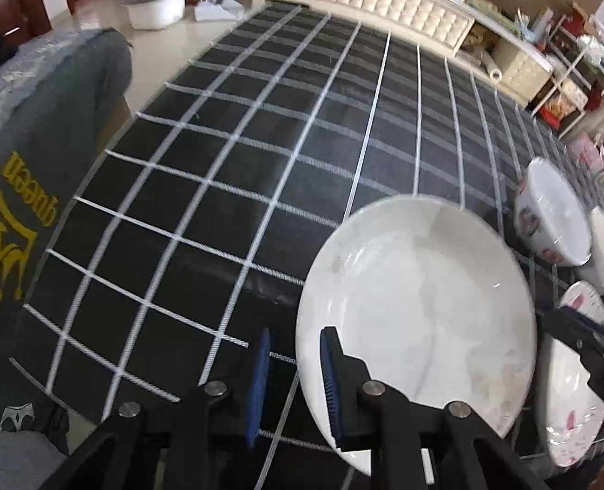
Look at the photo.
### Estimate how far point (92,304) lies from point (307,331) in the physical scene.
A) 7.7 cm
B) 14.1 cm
B) 14.1 cm

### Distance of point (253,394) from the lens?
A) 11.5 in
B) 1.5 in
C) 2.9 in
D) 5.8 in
C) 2.9 in

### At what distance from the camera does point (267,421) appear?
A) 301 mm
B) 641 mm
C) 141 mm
C) 141 mm

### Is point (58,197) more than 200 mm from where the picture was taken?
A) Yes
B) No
A) Yes

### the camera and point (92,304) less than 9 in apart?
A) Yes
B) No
A) Yes

